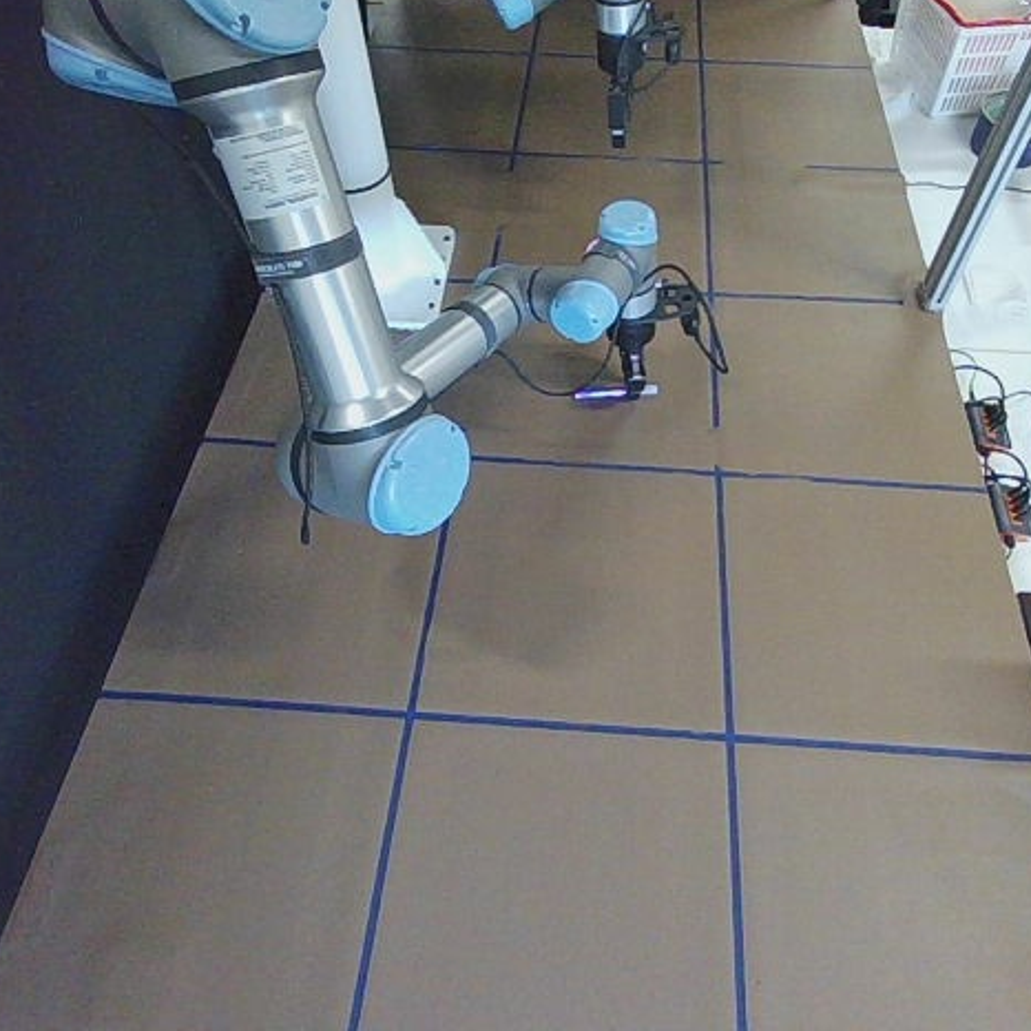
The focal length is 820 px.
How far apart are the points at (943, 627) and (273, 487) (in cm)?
96.9
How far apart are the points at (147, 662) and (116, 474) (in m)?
0.310
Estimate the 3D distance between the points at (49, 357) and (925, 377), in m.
1.279
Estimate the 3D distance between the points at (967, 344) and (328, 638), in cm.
126.0
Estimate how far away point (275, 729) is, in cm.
101.2
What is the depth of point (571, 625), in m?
1.092
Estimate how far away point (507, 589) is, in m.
1.123
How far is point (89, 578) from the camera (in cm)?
117.3
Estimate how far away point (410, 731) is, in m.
1.012
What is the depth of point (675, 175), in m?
1.672
